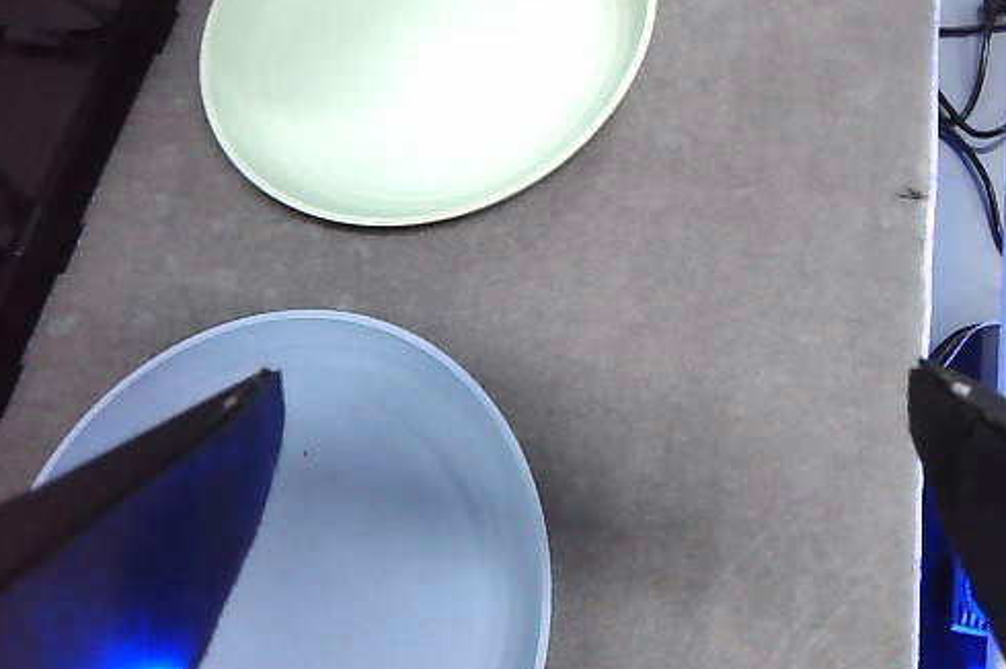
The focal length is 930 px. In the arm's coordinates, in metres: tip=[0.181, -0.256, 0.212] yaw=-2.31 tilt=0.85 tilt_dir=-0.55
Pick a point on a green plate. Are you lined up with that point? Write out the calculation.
Green plate: at (411, 54)
Spot straight below the gripper: (738, 563)
Error right in the picture ≈ -0.127 m
Error up in the picture ≈ 0.218 m
Picture right, in the arm's axes = (cos(yaw), sin(yaw)) = (cos(-2.31), sin(-2.31)) = (-0.674, -0.739)
Picture up, in the arm's axes = (-sin(yaw), cos(yaw)) = (0.739, -0.674)
Move = error right * picture right + error up * picture up = -0.127 * (-0.674, -0.739) + 0.218 * (0.739, -0.674) = (0.247, -0.053) m
Goal = tip + move = (0.181, -0.256) + (0.247, -0.053) = (0.428, -0.309) m
Distance to move = sqrt(0.247^2 + (-0.053)^2) = 0.253 m
Lined up (within 0.02 m)? 0.253 >= 0.02, so no
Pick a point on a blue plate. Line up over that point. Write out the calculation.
Blue plate: at (393, 581)
Spot straight below the gripper: (738, 563)
Error right in the picture ≈ -0.118 m
Error up in the picture ≈ -0.002 m
Picture right, in the arm's axes = (cos(yaw), sin(yaw)) = (cos(-2.31), sin(-2.31)) = (-0.674, -0.739)
Picture up, in the arm's axes = (-sin(yaw), cos(yaw)) = (0.739, -0.674)
Move = error right * picture right + error up * picture up = -0.118 * (-0.674, -0.739) + (-0.002) * (0.739, -0.674) = (0.078, 0.089) m
Goal = tip + move = (0.181, -0.256) + (0.078, 0.089) = (0.259, -0.167) m
Distance to move = sqrt(0.078^2 + 0.089^2) = 0.118 m
Lined up already (within 0.02 m)? 0.118 >= 0.02, so no
